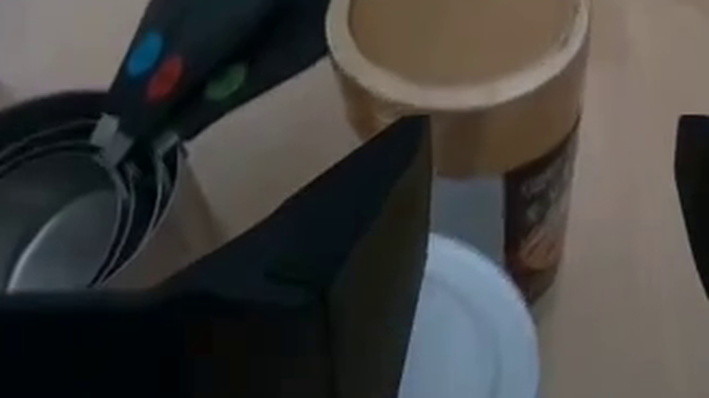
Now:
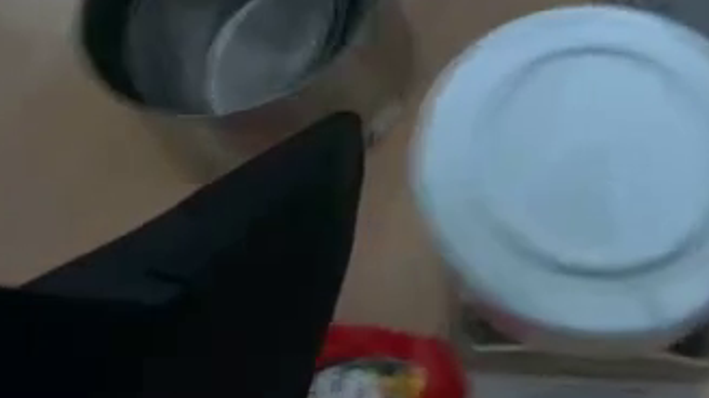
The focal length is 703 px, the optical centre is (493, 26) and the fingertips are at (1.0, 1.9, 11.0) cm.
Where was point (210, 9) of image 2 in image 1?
[16, 223]
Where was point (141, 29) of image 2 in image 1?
out of view
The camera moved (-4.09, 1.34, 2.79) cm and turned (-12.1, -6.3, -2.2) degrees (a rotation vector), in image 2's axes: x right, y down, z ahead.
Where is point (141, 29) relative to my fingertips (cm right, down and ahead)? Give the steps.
In image 1: out of view, so can't triangulate
Estimated depth ≈ 19.7 cm
Right of the camera = (x − centre x) × depth ÷ focal length = (141 − 493) × 19.7 ÷ 703 = -9.9 cm
Down from the camera = (y − centre y) × depth ÷ focal length = (29 − 26) × 19.7 ÷ 703 = 0.1 cm
From the fingertips = (right, down, depth) − fingertips = (-9.9, 0.1, 19.7) − (1.0, 1.9, 11.0) = (-10.9, -1.8, 8.7) cm
If I closed now, would that point be between the fingertips? no
